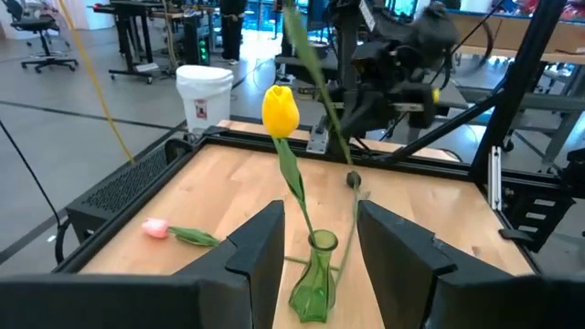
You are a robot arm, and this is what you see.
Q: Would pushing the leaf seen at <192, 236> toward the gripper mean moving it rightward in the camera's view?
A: yes
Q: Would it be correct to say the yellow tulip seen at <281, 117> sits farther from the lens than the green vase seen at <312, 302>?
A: no
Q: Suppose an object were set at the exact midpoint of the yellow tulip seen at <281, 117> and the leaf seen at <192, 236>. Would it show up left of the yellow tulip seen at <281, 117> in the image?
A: yes
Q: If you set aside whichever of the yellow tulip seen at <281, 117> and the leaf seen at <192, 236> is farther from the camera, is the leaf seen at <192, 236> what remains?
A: no
